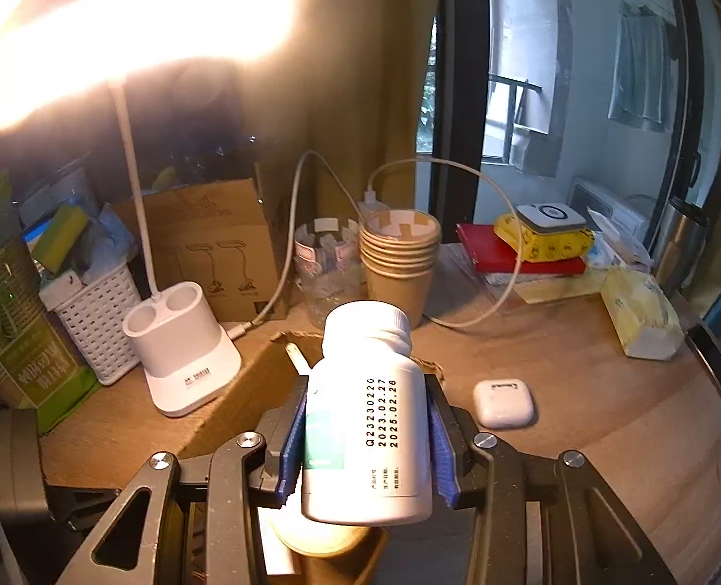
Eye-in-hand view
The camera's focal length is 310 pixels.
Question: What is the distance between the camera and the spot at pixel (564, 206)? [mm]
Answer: Roughly 352 millimetres from the viewpoint.

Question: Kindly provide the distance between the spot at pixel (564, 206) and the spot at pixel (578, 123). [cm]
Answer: Somewhere around 201.8 centimetres.

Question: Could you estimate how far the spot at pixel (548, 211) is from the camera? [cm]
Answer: Around 34.2 centimetres.

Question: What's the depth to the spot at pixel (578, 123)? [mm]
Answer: 1507 millimetres.

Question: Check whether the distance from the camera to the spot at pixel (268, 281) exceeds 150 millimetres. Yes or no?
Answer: yes

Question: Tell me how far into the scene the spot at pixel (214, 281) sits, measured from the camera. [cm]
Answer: Depth: 30.0 centimetres.

